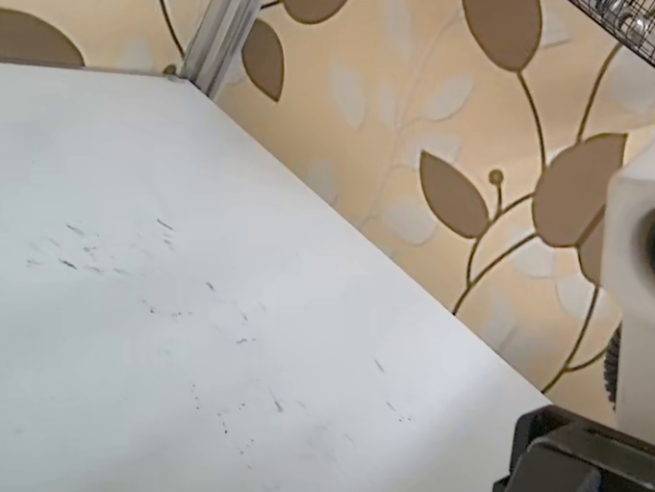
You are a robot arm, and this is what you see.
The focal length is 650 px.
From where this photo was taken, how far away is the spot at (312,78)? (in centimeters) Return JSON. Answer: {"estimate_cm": 79.6}
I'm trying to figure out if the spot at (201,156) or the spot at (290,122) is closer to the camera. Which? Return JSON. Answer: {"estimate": "spot at (201,156)"}
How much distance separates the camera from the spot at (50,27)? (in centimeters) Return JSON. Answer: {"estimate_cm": 68.1}
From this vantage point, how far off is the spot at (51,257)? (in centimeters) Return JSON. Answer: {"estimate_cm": 46.1}
